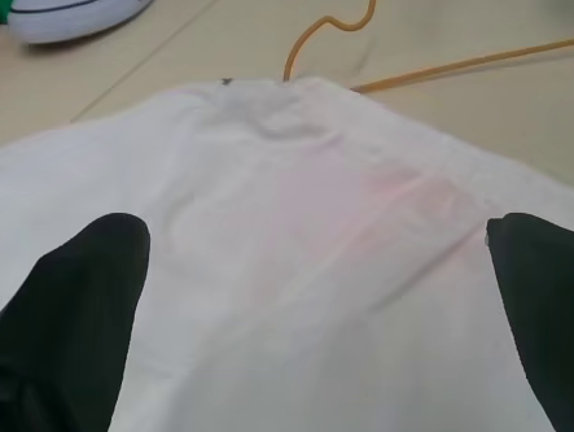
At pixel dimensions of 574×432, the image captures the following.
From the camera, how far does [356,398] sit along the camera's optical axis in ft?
0.619

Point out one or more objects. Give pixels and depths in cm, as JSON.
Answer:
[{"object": "cloth", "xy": [303, 374], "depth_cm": 19.6}]

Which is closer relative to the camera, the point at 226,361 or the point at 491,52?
the point at 226,361

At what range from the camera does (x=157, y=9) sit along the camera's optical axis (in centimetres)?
48.2

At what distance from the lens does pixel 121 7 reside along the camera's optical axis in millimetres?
454

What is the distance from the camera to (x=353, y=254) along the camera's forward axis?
23.3 cm

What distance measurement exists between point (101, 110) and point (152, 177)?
0.381 feet

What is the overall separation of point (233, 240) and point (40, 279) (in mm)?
173

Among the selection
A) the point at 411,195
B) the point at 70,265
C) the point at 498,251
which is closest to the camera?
the point at 70,265

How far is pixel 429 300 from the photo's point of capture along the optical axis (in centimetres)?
21.3

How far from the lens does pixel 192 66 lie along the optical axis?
39.5 centimetres

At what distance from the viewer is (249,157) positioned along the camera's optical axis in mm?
287

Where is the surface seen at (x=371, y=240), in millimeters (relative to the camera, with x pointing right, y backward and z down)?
(39, -237, 11)

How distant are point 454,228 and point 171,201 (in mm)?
143

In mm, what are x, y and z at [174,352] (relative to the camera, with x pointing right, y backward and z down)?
(-46, -208, 55)

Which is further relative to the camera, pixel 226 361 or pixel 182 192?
pixel 182 192

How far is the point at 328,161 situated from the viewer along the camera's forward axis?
0.915ft

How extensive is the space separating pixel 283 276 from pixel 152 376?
0.068 metres
